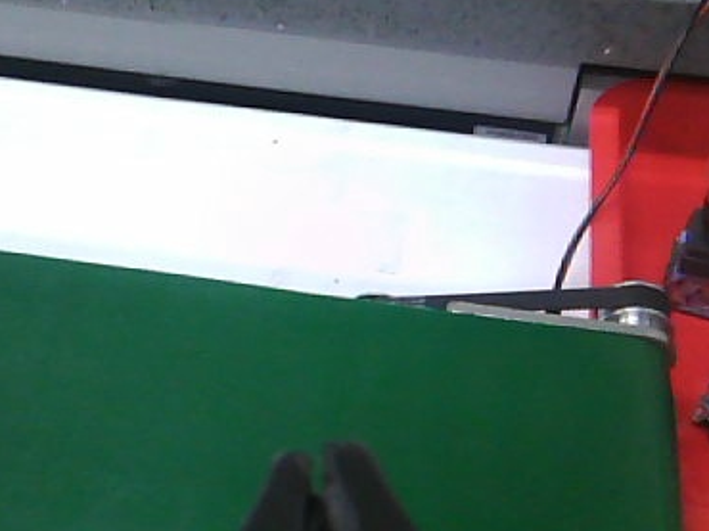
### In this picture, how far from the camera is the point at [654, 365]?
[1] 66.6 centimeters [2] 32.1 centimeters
[2]

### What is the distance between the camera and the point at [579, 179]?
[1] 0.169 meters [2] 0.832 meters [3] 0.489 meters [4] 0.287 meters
[3]

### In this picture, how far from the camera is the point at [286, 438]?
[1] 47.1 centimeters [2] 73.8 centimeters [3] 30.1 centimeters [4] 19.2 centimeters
[3]

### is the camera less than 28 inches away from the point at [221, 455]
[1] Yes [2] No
[1]

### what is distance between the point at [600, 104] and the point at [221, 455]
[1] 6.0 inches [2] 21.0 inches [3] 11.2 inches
[3]

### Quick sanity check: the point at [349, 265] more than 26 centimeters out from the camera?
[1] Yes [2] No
[1]

